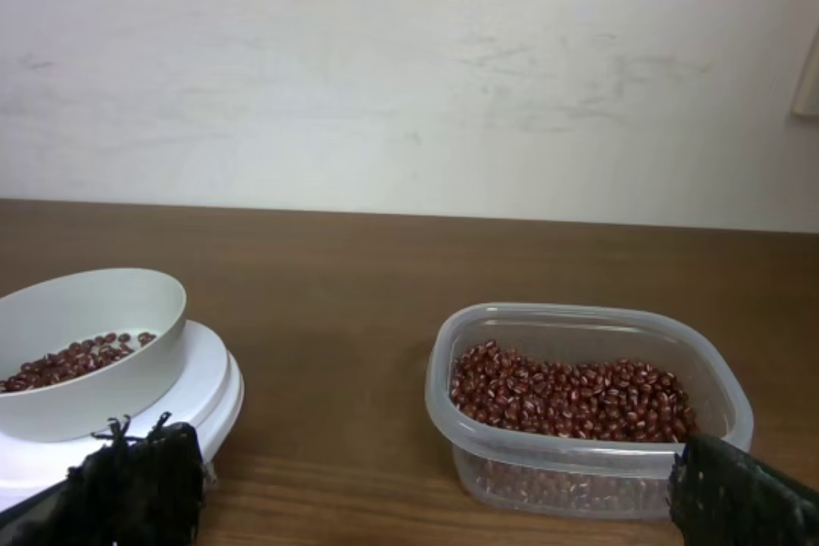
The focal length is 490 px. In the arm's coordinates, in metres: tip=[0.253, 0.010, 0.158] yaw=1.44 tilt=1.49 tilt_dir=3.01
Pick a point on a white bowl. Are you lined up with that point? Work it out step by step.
White bowl: pixel (90, 304)
Going straight down, the gripper lands: below the image
Gap right in the image ≈ -0.236 m
Gap up in the image ≈ 0.207 m
Image right, in the arm's axes = (cos(yaw), sin(yaw)) = (cos(1.44), sin(1.44)) = (0.130, 0.991)
Image up, in the arm's axes = (-sin(yaw), cos(yaw)) = (-0.991, 0.130)
Move = gap right * image right + gap up * image up = -0.236 * (0.130, 0.991) + 0.207 * (-0.991, 0.130) = (-0.236, -0.207) m
Goal = tip + move = (0.253, 0.010) + (-0.236, -0.207) = (0.017, -0.197) m
Distance to move = sqrt((-0.236)^2 + (-0.207)^2) = 0.314 m
Lined up (within 0.02 m)? 0.314 >= 0.02, so no
